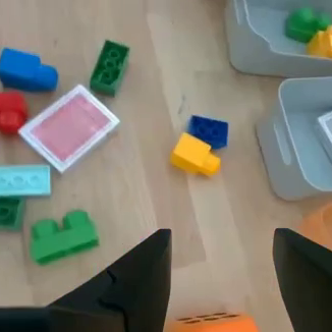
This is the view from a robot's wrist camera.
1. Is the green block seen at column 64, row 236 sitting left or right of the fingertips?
left
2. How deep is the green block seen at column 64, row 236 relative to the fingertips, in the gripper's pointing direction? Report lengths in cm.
18.7
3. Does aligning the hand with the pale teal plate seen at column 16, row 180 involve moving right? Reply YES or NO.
NO
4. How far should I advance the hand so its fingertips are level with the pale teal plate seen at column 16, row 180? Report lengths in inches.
8.9
